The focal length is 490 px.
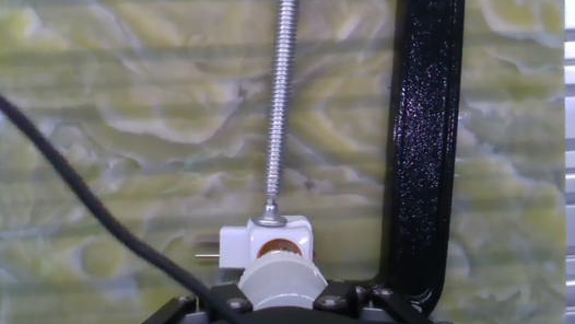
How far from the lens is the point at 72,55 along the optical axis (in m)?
0.342

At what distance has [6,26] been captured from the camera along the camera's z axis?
338 mm

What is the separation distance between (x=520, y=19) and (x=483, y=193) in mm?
128

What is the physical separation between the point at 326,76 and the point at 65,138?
18.8 cm

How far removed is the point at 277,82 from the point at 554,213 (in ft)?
0.741

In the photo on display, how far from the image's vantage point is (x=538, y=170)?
361 mm

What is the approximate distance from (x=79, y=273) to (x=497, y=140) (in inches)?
12.37

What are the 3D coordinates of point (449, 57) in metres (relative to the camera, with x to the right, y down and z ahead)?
(0.112, -0.072, 0.339)

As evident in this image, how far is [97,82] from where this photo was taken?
1.128 ft

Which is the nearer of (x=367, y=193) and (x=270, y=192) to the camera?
(x=270, y=192)

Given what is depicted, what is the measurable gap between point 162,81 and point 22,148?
10.7 centimetres

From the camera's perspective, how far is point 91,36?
0.341 m

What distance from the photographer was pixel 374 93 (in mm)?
352

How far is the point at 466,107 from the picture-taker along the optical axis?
35.6cm

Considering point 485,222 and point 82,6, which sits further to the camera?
point 485,222

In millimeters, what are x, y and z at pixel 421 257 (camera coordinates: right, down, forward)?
(94, 67, 348)

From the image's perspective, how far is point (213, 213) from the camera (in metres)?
0.354

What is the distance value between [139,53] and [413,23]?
0.190m

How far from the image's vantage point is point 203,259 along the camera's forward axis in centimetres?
35.5

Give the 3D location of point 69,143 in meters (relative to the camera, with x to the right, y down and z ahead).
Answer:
(-0.152, -0.013, 0.346)
